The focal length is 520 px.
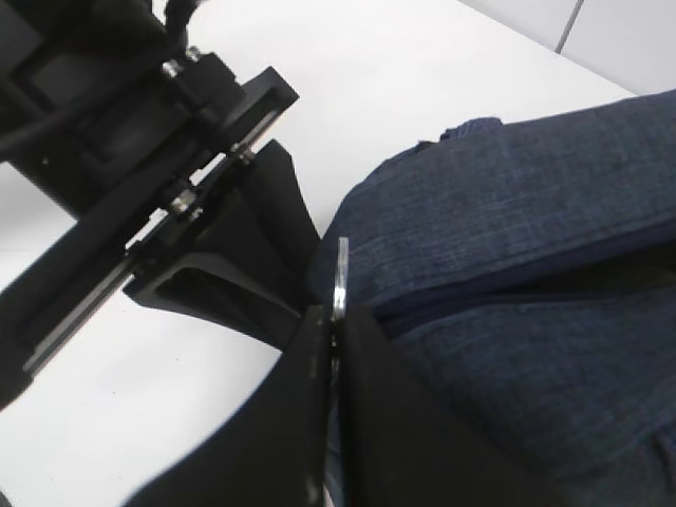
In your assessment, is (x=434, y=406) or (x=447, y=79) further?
(x=447, y=79)

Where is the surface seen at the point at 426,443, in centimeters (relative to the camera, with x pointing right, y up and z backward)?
(1.1, -2.8, -6.9)

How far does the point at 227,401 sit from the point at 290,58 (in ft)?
1.199

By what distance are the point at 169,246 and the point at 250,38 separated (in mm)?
454

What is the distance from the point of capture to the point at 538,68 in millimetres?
539

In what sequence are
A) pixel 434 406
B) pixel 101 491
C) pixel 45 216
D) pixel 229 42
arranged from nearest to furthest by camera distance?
pixel 434 406 < pixel 101 491 < pixel 45 216 < pixel 229 42

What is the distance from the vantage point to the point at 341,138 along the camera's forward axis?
18.09 inches

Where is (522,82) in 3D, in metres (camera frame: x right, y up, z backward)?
(0.181, 0.151, -0.520)

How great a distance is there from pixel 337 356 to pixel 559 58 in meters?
0.543

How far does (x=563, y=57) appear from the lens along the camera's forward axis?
55.3 cm

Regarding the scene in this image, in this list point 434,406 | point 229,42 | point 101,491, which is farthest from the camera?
point 229,42

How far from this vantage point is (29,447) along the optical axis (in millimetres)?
287

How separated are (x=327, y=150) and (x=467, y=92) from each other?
0.527ft

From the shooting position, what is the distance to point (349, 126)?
47.0 centimetres

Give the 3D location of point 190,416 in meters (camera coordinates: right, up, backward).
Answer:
(-0.086, -0.105, -0.300)

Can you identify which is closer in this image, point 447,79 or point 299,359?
point 299,359

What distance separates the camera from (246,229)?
6.98 inches

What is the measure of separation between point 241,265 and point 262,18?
490 millimetres

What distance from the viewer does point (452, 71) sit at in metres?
0.530

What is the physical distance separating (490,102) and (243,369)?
341mm

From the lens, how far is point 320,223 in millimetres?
396

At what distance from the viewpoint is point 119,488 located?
27.5 centimetres

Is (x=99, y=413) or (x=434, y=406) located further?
(x=99, y=413)
